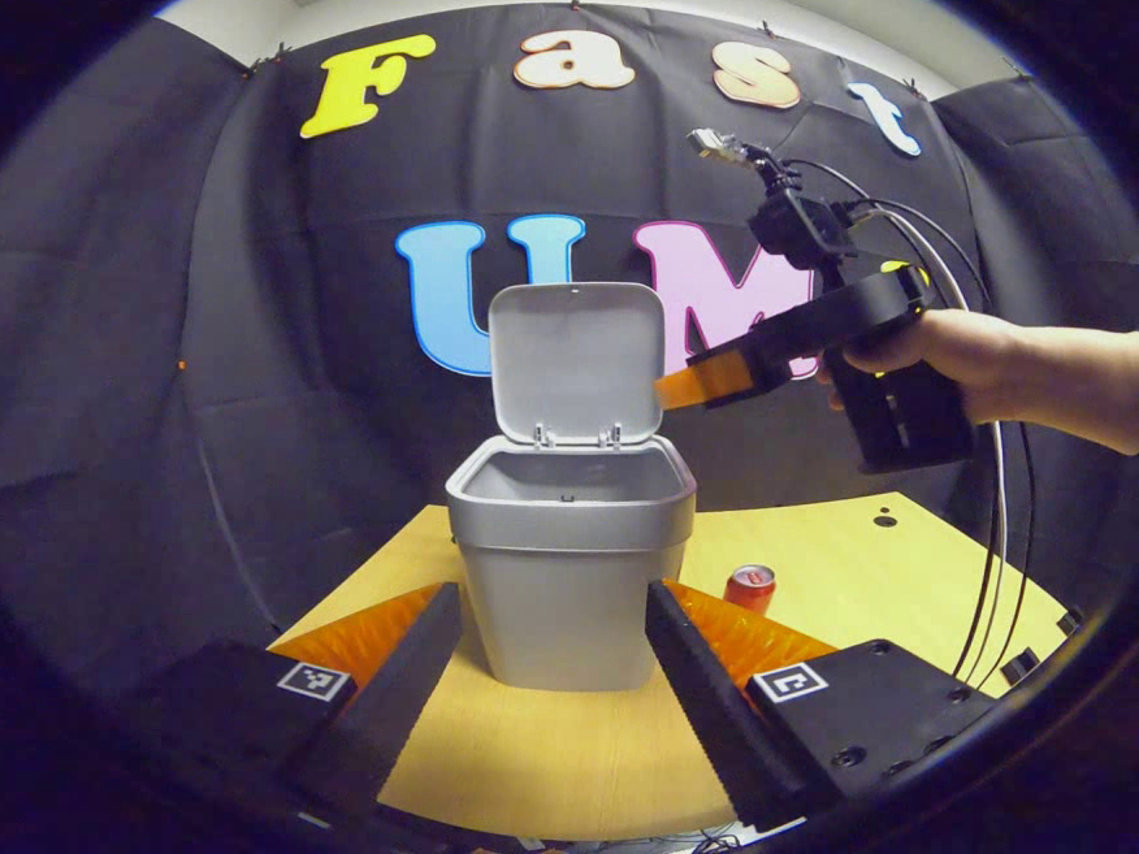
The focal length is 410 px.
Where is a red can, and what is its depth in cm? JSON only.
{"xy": [749, 585], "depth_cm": 42.3}
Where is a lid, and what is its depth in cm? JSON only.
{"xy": [576, 332], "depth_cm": 45.5}
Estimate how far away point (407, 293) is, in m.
0.683
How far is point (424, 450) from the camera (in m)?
0.794
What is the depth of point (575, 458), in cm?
50.1
